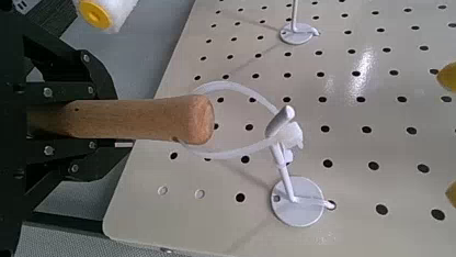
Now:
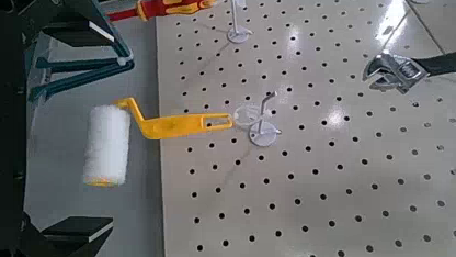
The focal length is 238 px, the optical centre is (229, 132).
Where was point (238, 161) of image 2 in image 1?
[258, 55]
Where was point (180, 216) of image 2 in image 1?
[173, 94]
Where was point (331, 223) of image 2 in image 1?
[366, 129]
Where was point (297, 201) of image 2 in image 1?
[322, 100]
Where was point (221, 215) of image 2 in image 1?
[221, 102]
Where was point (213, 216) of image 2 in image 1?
[209, 99]
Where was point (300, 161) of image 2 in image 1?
[338, 62]
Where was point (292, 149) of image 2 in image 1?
[329, 50]
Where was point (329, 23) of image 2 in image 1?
out of view
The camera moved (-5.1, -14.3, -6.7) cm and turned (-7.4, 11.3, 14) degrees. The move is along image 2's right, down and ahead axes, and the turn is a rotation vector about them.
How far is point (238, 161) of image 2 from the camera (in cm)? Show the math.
In image 1: (258, 55)
Lens distortion: small
With the camera's turn undone = (258, 55) rotated by (7.4, -11.3, -14) degrees = (187, 20)
Shift in y = 20 − 161 = -141 px
Pixels from centre = 20 − 132 = -112 px
Depth = (focal length × move down − pixels from centre × move ahead) / shift = (238 × (-14.3) − (-112) × (-6.7)) / (-141) = (-3403.4 − 750.4) / (-141) = -4153.8 / (-141) = 29.5 cm
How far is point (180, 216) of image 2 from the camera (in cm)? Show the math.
In image 1: (173, 94)
Lens distortion: small
With the camera's turn undone = (173, 94) rotated by (7.4, -11.3, -14) degrees = (106, 80)
Shift in y = 80 − 216 = -136 px
Pixels from centre = 80 − 132 = -52 px
Depth = (focal length × move down − pixels from centre × move ahead) / shift = (238 × (-14.3) − (-52) × (-6.7)) / (-136) = (-3403.4 − 348.4) / (-136) = -3751.8 / (-136) = 27.6 cm
